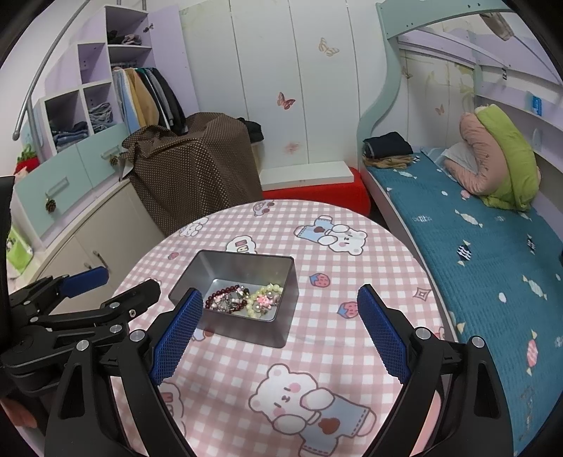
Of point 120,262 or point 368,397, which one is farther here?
point 120,262

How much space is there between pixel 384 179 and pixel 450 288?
79.6 centimetres

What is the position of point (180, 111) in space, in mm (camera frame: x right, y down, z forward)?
(-672, -842, 1224)

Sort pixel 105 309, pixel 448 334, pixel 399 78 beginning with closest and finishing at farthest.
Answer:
pixel 105 309 < pixel 448 334 < pixel 399 78

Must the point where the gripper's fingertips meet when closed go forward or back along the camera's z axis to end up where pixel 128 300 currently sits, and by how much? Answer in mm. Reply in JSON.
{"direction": "back", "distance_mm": 18}

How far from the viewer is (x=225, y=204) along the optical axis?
0.935 metres

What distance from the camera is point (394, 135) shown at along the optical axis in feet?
4.034

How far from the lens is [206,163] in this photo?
833 mm

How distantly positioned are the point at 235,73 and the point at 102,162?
1044 millimetres

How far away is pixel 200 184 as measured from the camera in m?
0.869

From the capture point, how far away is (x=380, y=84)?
1.143m

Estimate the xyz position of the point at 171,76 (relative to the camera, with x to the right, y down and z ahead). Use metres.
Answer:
(-0.759, -1.120, 1.110)

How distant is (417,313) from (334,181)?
3.960 ft

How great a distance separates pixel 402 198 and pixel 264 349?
3.344 feet

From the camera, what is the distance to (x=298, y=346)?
0.781ft

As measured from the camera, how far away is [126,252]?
840 mm

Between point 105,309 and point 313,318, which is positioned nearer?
point 105,309

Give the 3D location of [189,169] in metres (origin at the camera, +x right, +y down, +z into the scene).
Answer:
(-0.384, -0.278, 0.860)

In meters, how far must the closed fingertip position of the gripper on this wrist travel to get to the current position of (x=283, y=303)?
0.104

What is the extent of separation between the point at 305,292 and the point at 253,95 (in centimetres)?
146.4

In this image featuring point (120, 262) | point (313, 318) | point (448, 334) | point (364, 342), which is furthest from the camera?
point (120, 262)

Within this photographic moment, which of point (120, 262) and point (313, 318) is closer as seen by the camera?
point (313, 318)

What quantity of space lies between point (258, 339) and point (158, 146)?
3.186ft

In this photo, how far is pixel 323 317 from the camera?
265 millimetres

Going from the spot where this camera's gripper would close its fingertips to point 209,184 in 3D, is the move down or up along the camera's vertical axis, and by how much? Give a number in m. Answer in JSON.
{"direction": "up", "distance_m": 0.248}

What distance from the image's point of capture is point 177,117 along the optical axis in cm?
120.7

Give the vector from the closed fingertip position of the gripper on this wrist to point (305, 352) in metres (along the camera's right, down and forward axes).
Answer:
(0.032, 0.105, 0.101)
